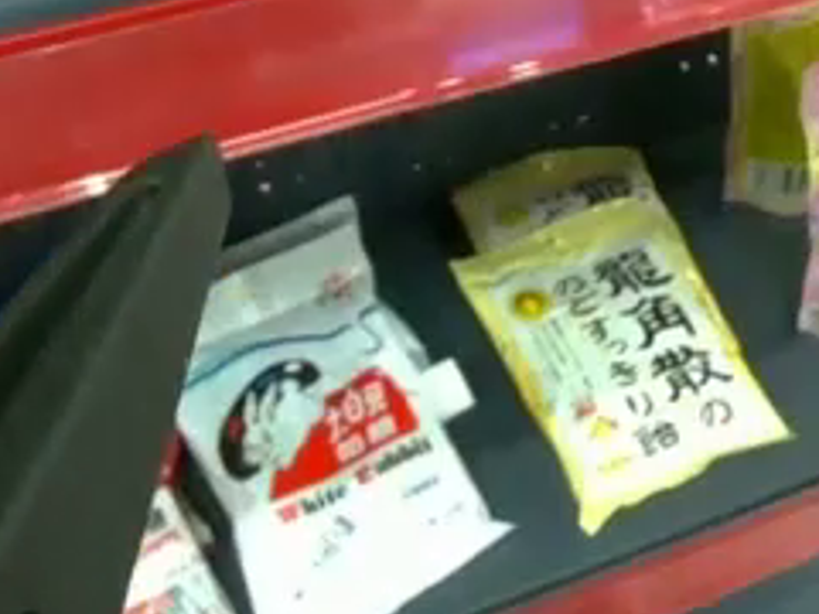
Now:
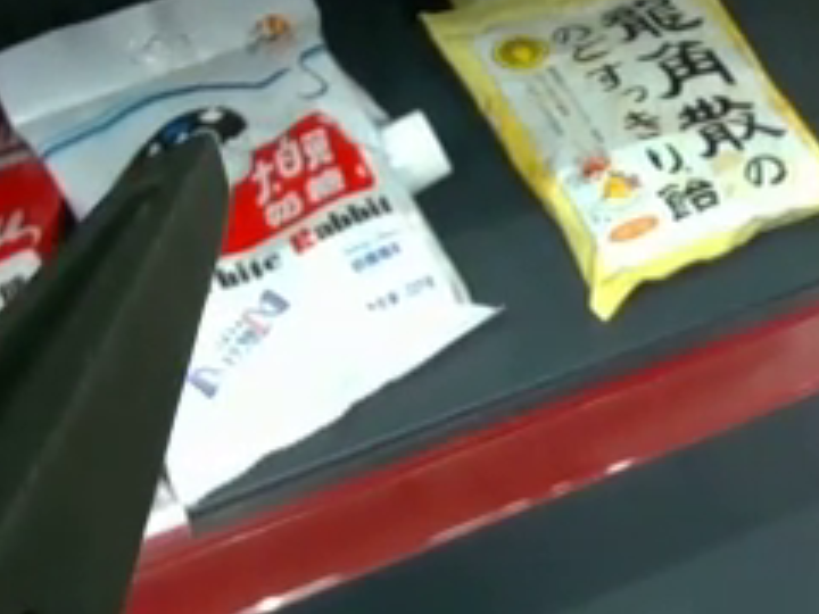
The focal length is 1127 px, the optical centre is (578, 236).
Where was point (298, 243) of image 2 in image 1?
[361, 477]
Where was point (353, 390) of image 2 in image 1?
[404, 593]
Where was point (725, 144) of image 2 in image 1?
[686, 390]
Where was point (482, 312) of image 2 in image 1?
[501, 528]
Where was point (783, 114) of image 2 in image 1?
[732, 359]
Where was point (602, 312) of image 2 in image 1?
[589, 530]
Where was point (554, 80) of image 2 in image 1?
[555, 331]
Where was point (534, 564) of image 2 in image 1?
out of view
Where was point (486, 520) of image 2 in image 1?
out of view
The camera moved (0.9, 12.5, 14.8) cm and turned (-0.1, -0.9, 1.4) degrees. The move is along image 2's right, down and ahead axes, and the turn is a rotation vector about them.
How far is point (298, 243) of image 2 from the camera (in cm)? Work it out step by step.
Match in image 1: (361, 477)
Lens distortion: small
With the camera's turn undone = (361, 477) rotated by (0.1, 0.9, -1.4) degrees = (385, 479)
Disparity in y = 479 - 243 = 236 px
Pixels from centre = 479 - 236 = 243 px
Depth = (focal length * move down - pixels from centre * move ahead) / disparity = (1127 * 12.5 - 243 * 14.8) / 236 = (14087.5 - 3596.4) / 236 = 10491.1 / 236 = 44.5 cm
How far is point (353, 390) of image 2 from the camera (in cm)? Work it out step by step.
Match in image 1: (404, 593)
Lens distortion: small
With the camera's turn undone = (404, 593) rotated by (0.1, 0.9, -1.4) degrees = (431, 594)
Disparity in y = 594 - 390 = 204 px
Pixels from centre = 594 - 236 = 358 px
Depth = (focal length * move down - pixels from centre * move ahead) / disparity = (1127 * 12.5 - 358 * 14.8) / 204 = (14087.5 - 5298.4) / 204 = 8789.1 / 204 = 43.1 cm
